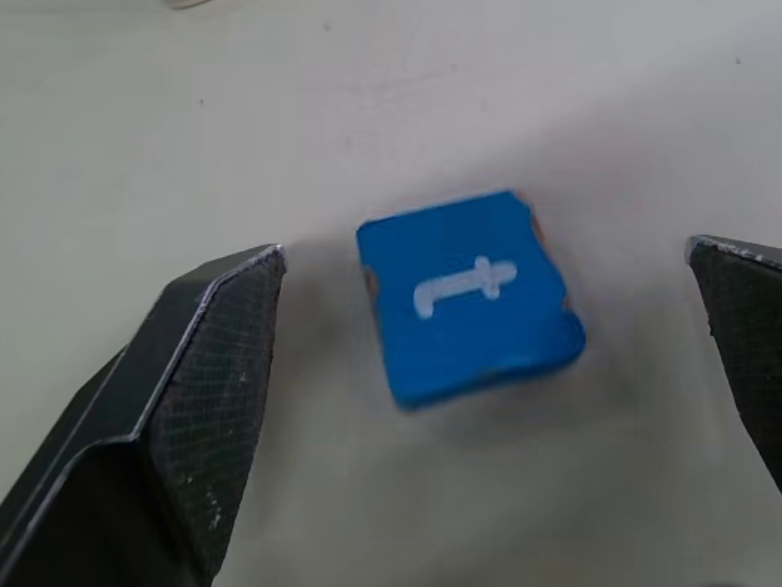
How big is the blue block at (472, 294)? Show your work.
True size: about 3.1 cm
Edges: (376, 318), (560, 274)
Size in pixels = sqrt((560 - 376)^2 + (318 - 274)^2) = 189 px
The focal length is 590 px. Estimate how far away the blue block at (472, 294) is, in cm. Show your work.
Depth = focal length * true size / size in pixels = 590 * 3.1 / 189 = 9.7 cm
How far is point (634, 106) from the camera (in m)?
0.125
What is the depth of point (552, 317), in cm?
9.5
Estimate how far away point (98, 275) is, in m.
0.104
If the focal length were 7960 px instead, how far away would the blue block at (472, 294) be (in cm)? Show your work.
Depth = focal length * true size / size in pixels = 7960 * 3.1 / 189 = 130.6 cm
